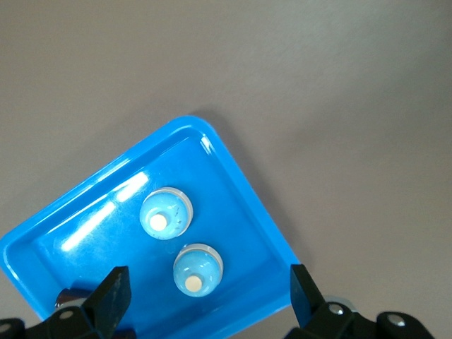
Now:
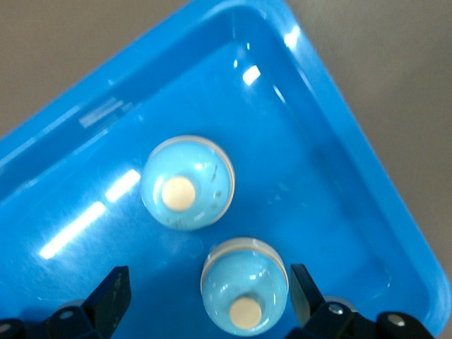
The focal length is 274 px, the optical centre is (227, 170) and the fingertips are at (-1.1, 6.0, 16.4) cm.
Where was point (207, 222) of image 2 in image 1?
[175, 235]
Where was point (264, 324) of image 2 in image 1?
[205, 291]
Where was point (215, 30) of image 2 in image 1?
[178, 137]
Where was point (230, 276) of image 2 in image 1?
[187, 264]
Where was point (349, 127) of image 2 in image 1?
[246, 189]
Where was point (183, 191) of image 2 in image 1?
[160, 220]
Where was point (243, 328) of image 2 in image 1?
[192, 292]
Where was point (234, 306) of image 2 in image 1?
[187, 280]
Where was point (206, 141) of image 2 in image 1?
[176, 191]
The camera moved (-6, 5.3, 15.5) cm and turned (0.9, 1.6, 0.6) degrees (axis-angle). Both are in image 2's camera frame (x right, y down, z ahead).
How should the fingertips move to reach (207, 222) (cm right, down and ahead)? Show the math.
Match in image 1: (175, 235)
Lens distortion: small
Corrected for the turn = (175, 235) rotated by (-0.9, -1.6, -0.6) degrees = (168, 241)
Shift in x = 168 - 207 = -39 px
Pixels from centre = 168 - 227 = -59 px
Depth = (focal length × move right - pixels from centre × move ahead) / shift = (274 × (-6) - (-59) × 15.5) / (-39) = (-1644 - (-914.5)) / (-39) = -729.5 / (-39) = 18.7 cm
Right of the camera = (x - centre x) × depth / focal length = (207 - 227) × 18.7 / 274 = -1.4 cm
Down from the camera = (y - centre y) × depth / focal length = (222 - 170) × 18.7 / 274 = 3.5 cm
From the fingertips = (right, down, depth) - fingertips = (-1.4, 3.5, 18.7) - (-1.1, 6.0, 16.4) = (-0.3, -2.5, 2.3) cm
If I closed now, would that point be between the fingertips? no
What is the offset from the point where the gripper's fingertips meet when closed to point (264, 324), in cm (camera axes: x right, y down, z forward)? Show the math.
Match in image 1: (205, 291)
Lens distortion: small
Corrected for the turn = (205, 291) rotated by (-0.9, -1.6, -0.6) degrees = (198, 297)
Shift in x = 198 - 264 = -66 px
Pixels from centre = 198 - 227 = -29 px
Depth = (focal length × move right - pixels from centre × move ahead) / shift = (274 × (-6) - (-29) × 15.5) / (-66) = (-1644 - (-449.5)) / (-66) = -1194.5 / (-66) = 18.1 cm
Right of the camera = (x - centre x) × depth / focal length = (264 - 227) × 18.1 / 274 = 2.4 cm
Down from the camera = (y - centre y) × depth / focal length = (324 - 170) × 18.1 / 274 = 10.2 cm
From the fingertips = (right, down, depth) - fingertips = (2.4, 10.2, 18.1) - (-1.1, 6.0, 16.4) = (3.5, 4.2, 1.7) cm
If I closed now, would that point be between the fingertips? no
